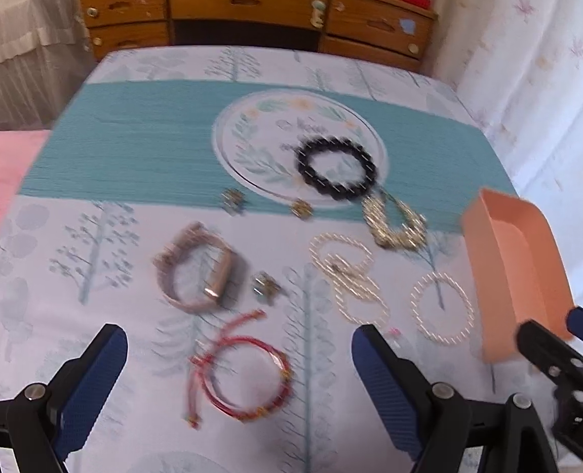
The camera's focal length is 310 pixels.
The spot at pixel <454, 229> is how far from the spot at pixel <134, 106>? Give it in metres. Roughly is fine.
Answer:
The distance is about 0.42 m.
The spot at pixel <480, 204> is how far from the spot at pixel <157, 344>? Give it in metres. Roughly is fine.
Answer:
The distance is about 0.33 m.
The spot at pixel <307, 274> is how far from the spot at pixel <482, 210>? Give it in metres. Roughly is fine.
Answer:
The distance is about 0.20 m.
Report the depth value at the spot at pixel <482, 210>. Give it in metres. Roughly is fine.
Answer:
About 0.28 m.
